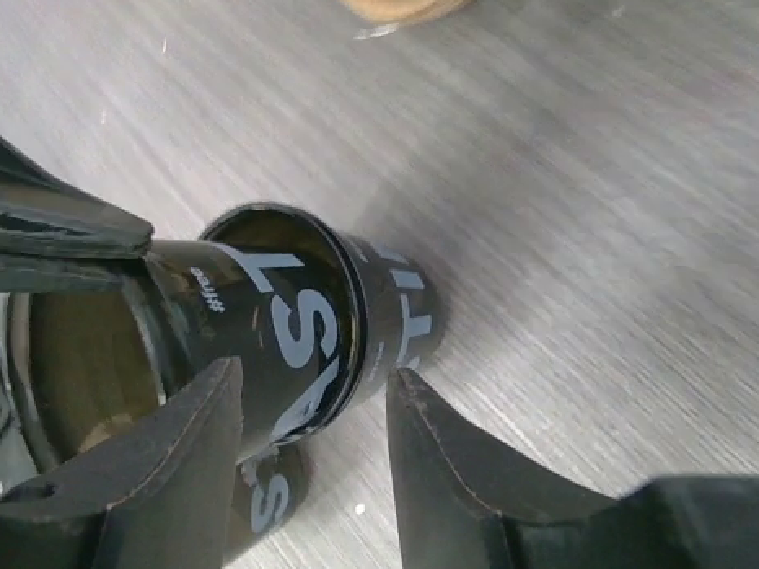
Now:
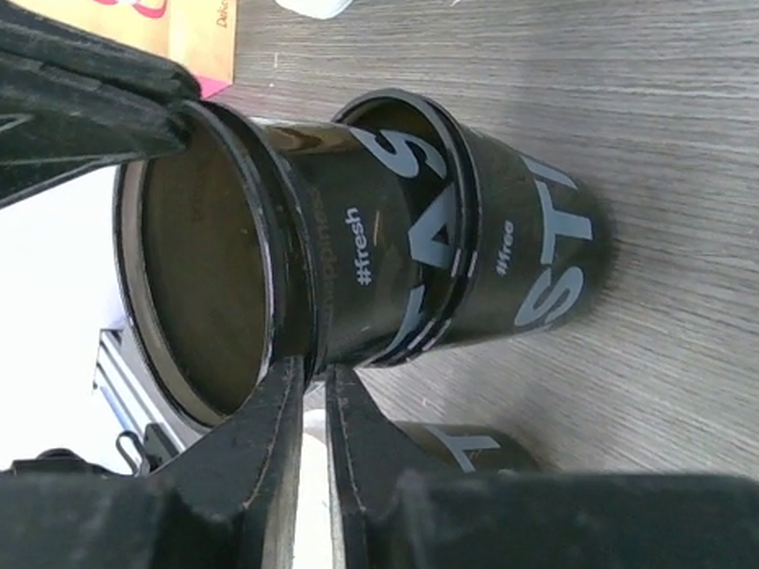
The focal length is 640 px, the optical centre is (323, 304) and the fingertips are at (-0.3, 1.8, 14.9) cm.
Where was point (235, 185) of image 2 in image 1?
[134, 324]
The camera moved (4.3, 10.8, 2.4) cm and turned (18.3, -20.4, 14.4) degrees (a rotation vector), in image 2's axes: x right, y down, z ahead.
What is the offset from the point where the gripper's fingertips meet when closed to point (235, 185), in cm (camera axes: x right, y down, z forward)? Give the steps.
In image 1: (134, 324)
Lens distortion: small
With the camera's turn undone = (134, 324) rotated by (-18.3, 20.4, -14.4) degrees = (400, 553)
Parallax in y = 553 - 185 = 368 px
Pixels from centre = 553 - 304 = 249 px
Depth = (focal length × move down - pixels from centre × move ahead) / parallax = (640 × 10.8 - 249 × 2.4) / 368 = (6912 - 597.6) / 368 = 6314.4 / 368 = 17.2 cm
Right of the camera = (x - centre x) × depth / focal length = (235 - 323) × 17.2 / 640 = -2.4 cm
Down from the camera = (y - centre y) × depth / focal length = (185 - 304) × 17.2 / 640 = -3.2 cm
From the fingertips = (right, down, depth) - fingertips = (-2.4, -3.2, 17.2) - (-0.3, 1.8, 14.9) = (-2.1, -5.0, 2.3) cm
Would the fingertips close on that exact spot? no
